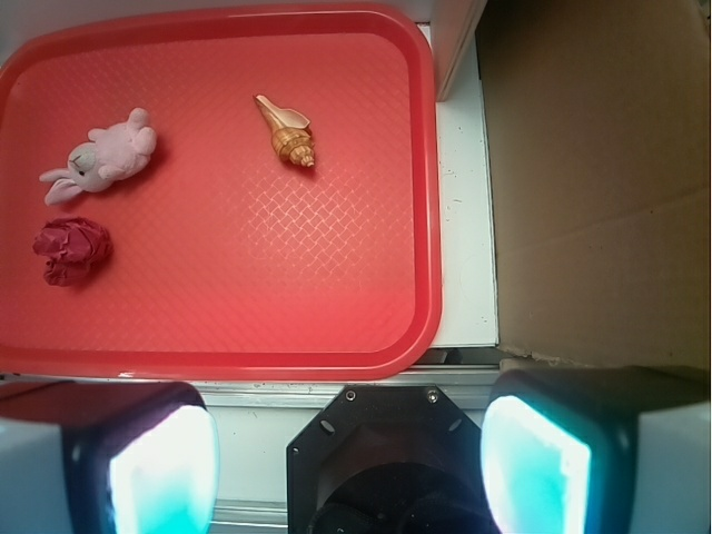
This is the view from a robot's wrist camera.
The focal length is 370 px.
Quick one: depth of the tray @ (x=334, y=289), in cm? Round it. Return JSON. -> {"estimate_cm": 29}
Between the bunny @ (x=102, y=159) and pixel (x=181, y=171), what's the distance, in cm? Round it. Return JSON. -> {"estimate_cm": 6}
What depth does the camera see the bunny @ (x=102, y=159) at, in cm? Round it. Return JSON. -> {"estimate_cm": 27}
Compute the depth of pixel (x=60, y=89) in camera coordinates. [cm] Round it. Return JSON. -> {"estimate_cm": 31}
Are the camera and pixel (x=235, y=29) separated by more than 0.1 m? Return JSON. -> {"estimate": true}
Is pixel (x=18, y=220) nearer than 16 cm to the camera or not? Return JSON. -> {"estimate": false}
